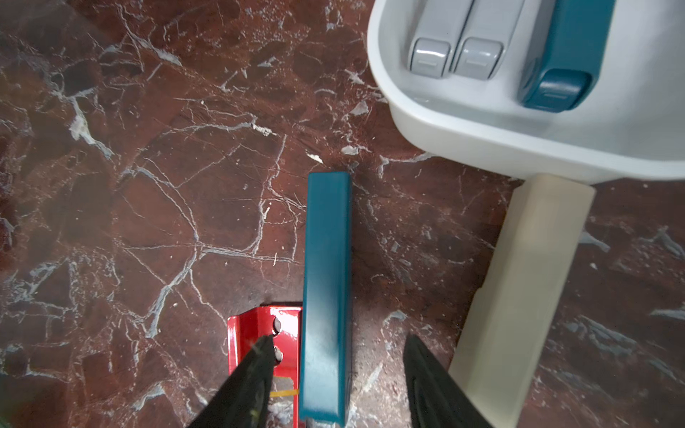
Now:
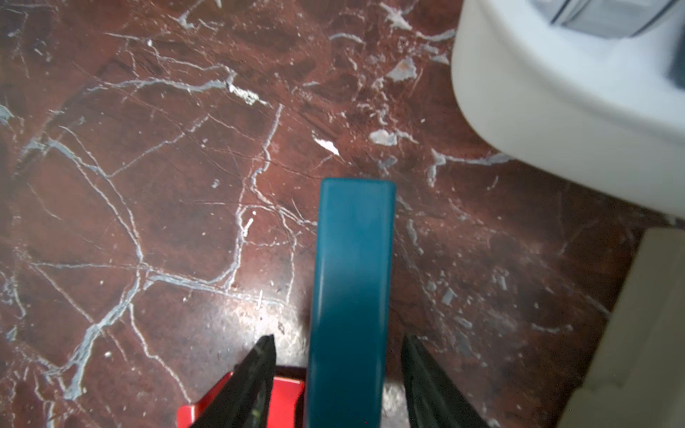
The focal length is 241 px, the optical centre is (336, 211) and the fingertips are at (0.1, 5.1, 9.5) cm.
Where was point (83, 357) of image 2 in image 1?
[159, 308]
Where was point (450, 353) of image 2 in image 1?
[398, 283]
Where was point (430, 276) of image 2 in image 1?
[382, 234]
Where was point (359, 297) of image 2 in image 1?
[331, 250]
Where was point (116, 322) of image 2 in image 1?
[181, 282]
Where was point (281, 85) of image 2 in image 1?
[285, 122]
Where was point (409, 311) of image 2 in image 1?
[370, 257]
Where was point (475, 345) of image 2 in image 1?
[413, 276]
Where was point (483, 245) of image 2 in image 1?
[415, 212]
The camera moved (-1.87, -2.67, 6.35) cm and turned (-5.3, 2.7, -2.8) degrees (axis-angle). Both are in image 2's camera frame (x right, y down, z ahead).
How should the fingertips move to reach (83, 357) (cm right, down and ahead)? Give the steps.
Match in image 1: (159, 308)
Lens distortion: small
With the camera's turn undone = (159, 308) rotated by (5.3, -2.7, 2.8) degrees = (143, 277)
Parallax in y = 277 − 357 = -80 px
Pixels from centre = 277 − 211 = 66 px
Depth = (focal length × move down − pixels from centre × move ahead) / parallax = (241 × (-2.67) − 66 × 6.35) / (-80) = (-643.47 − 419.1) / (-80) = -1062.57 / (-80) = 13.3 cm
Right of the camera ≈ -14.0 cm
Down from the camera ≈ 7.6 cm
From the fingertips = (right, down, depth) − fingertips = (-14.0, 7.6, 13.3) − (0.1, 5.1, 9.5) = (-14.1, 2.5, 3.8) cm
Between the fingers? no
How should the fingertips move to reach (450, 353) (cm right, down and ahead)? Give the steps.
Match in image 1: (398, 283)
Lens distortion: small
With the camera's turn undone = (398, 283) rotated by (5.3, -2.7, 2.8) degrees = (382, 261)
Parallax in y = 261 − 353 = -92 px
Pixels from centre = 261 − 211 = 50 px
Depth = (focal length × move down − pixels from centre × move ahead) / parallax = (241 × (-2.67) − 50 × 6.35) / (-92) = (-643.47 − 317.5) / (-92) = -960.97 / (-92) = 10.4 cm
Right of the camera ≈ 4.9 cm
Down from the camera ≈ 5.7 cm
From the fingertips = (right, down, depth) − fingertips = (4.9, 5.7, 10.4) − (0.1, 5.1, 9.5) = (4.8, 0.6, 0.9) cm
Between the fingers? maybe
